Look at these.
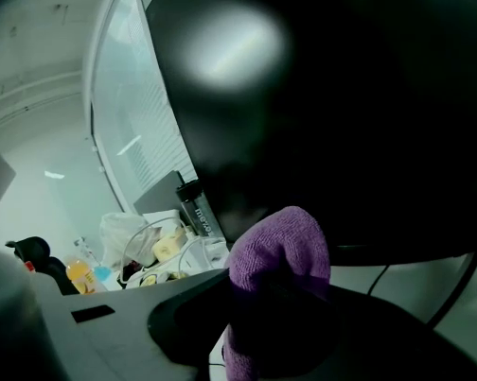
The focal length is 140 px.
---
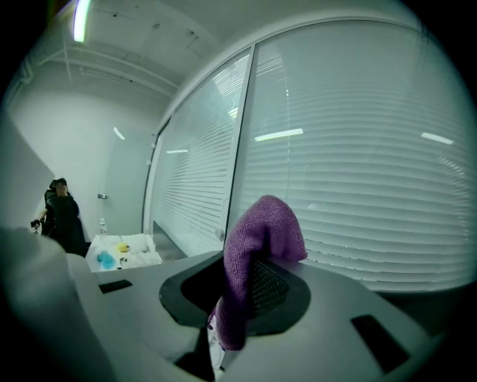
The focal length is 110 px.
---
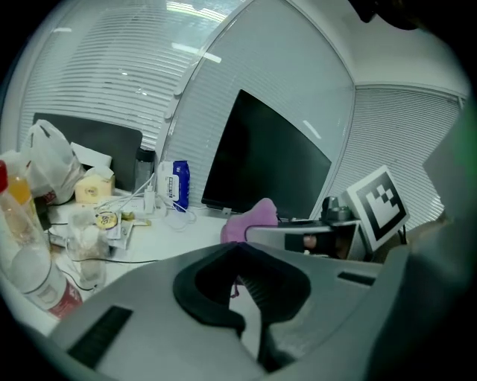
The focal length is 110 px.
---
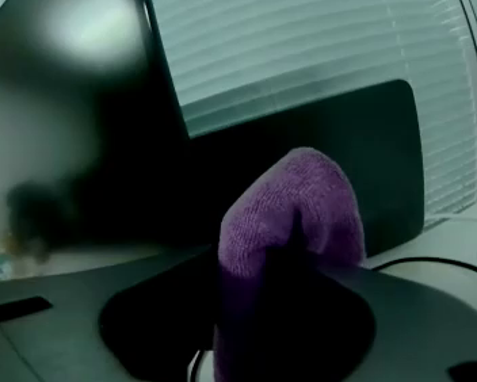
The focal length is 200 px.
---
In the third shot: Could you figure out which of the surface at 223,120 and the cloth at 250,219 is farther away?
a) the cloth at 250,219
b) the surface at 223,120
b
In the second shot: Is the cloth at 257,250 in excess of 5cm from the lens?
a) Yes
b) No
a
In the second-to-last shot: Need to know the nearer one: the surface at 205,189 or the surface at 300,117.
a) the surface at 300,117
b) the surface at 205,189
b
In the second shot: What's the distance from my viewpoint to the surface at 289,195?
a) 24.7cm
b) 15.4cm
a
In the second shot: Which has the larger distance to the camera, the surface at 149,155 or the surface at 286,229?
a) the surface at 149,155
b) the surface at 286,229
a
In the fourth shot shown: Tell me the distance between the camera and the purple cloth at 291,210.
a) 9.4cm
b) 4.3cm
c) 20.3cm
a
